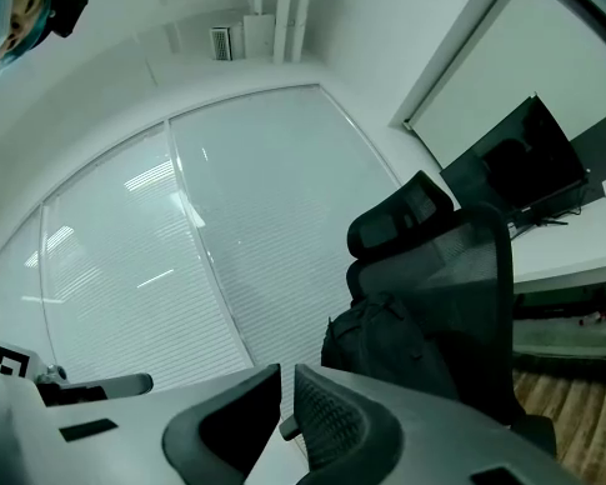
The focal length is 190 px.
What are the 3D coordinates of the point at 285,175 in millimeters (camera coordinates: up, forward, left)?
(375, 1039, 93)

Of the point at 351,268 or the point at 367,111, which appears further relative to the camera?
the point at 367,111

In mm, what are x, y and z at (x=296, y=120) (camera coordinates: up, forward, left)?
(838, 1207, 29)

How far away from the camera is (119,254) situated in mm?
728

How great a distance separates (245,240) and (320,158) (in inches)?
26.68

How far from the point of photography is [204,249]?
829 mm

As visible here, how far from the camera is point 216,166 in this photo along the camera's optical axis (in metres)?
0.989

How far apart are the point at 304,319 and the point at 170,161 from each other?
1.172 meters

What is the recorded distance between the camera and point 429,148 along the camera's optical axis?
125.7 centimetres

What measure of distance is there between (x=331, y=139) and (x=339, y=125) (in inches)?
6.99

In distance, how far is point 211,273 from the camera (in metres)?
0.801

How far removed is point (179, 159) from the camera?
3.177 feet

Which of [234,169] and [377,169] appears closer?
[234,169]

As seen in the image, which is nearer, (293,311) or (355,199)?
(293,311)

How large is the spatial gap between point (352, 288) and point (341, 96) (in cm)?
152.1

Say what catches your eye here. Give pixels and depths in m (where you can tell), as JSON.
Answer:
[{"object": "bag", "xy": [384, 340]}, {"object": "black chair", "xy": [452, 275], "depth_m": 0.433}]

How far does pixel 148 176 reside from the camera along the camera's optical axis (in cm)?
89.7

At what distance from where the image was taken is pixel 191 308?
0.730m
